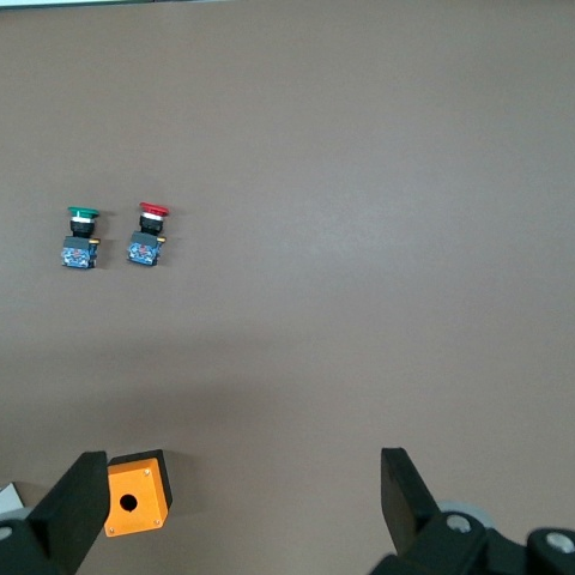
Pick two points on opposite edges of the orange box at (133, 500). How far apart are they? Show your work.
Physical size ~ 8.8 cm
Edge pixels: (126, 461), (140, 533)
Size in the image = sqrt((140 - 126)**2 + (533 - 461)**2) = 73 px
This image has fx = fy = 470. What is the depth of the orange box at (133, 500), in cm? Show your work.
Distance from the camera = focal length * physical size / size in the image = 470 * 8.8 / 73 = 56.7 cm
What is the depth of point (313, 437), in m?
0.636
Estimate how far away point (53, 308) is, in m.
0.626
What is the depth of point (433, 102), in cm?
61.7
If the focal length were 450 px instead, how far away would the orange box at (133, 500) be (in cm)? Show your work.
Distance from the camera = focal length * physical size / size in the image = 450 * 8.8 / 73 = 54.2 cm
